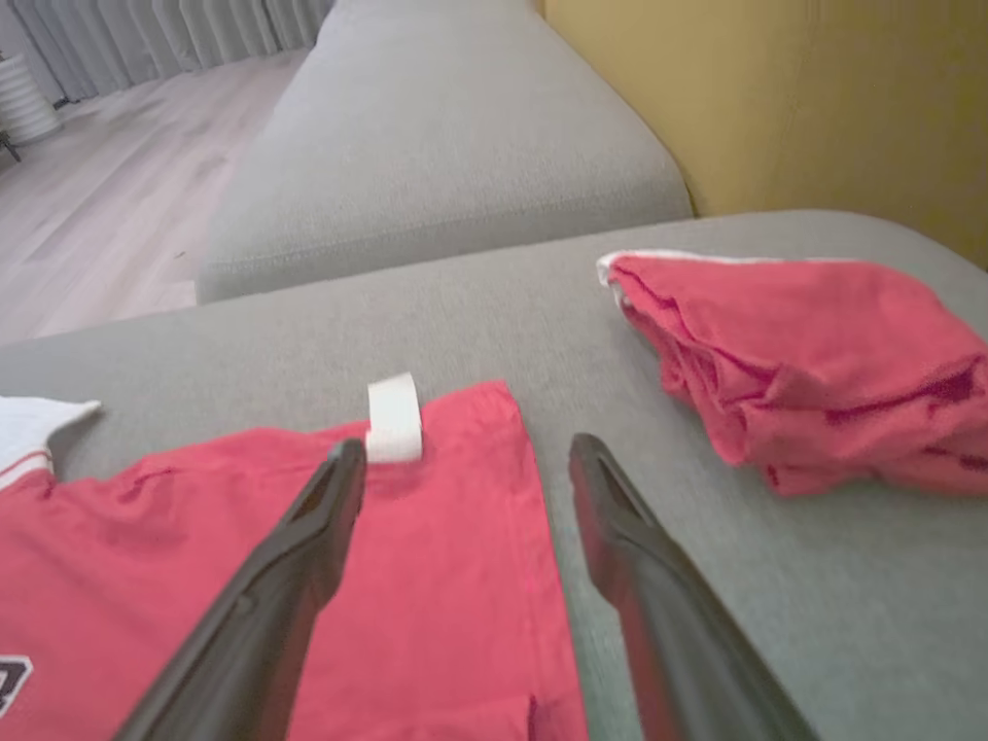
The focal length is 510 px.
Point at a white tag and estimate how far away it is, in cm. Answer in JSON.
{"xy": [392, 444], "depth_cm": 23.1}
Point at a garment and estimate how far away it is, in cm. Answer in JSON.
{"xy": [841, 382], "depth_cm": 17.9}
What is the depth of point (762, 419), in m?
0.176
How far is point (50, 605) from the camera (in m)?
0.205
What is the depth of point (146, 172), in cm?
185.1
